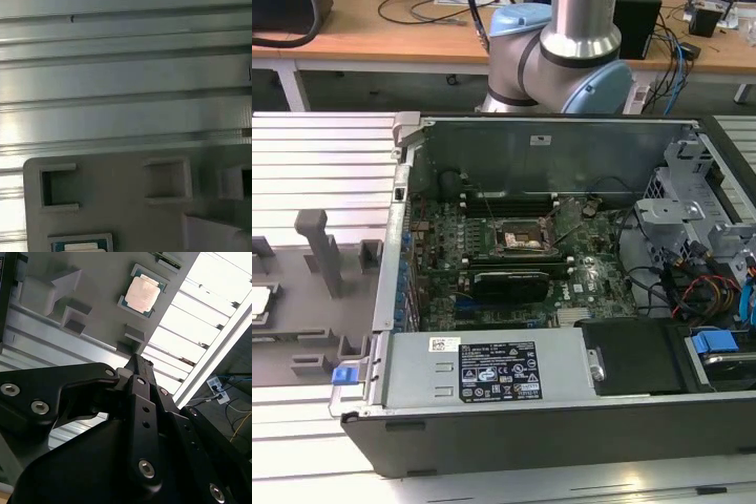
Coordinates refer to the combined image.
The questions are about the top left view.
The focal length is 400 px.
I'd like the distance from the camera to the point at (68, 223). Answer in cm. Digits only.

34.8

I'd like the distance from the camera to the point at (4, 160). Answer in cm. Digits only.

35.4

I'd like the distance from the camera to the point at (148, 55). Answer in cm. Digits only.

38.7

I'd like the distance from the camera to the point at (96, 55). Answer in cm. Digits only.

38.0

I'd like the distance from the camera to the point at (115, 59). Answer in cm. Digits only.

38.2

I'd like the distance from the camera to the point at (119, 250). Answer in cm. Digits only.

35.1

